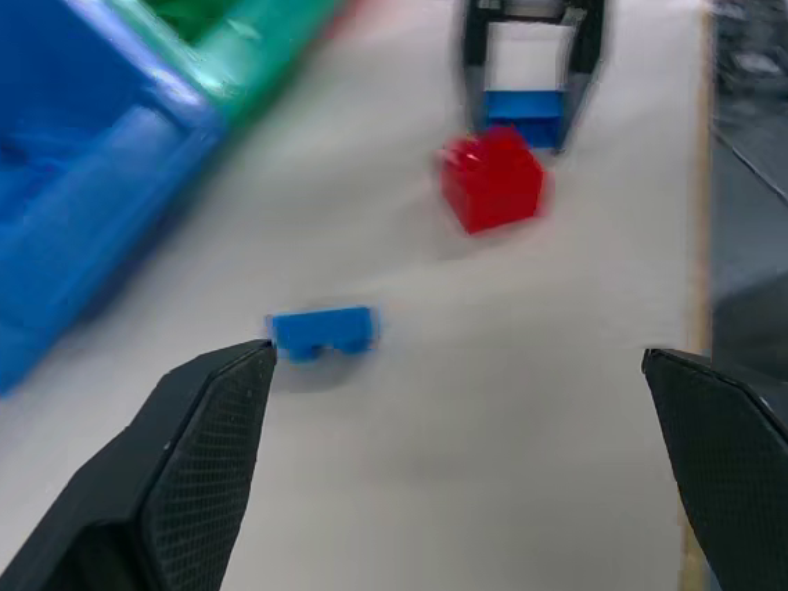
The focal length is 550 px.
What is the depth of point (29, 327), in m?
0.152
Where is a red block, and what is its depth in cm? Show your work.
Location: (492, 175)
Edges: (443, 195), (539, 163)
Apparent span = √((539 − 443)² + (195 − 163)²) = 101 px
Actual span ≈ 4.0 cm
Distance = focal length × actual span / apparent span = 550 × 4.0 / 101 = 21.8 cm
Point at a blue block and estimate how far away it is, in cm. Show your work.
Location: (346, 330)
Edges: (321, 310), (326, 348)
Apparent span = √((326 − 321)² + (348 − 310)²) = 38 px
Actual span ≈ 1.2 cm
Distance = focal length × actual span / apparent span = 550 × 1.2 / 38 = 17.4 cm
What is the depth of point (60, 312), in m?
0.158
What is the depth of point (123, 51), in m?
0.191
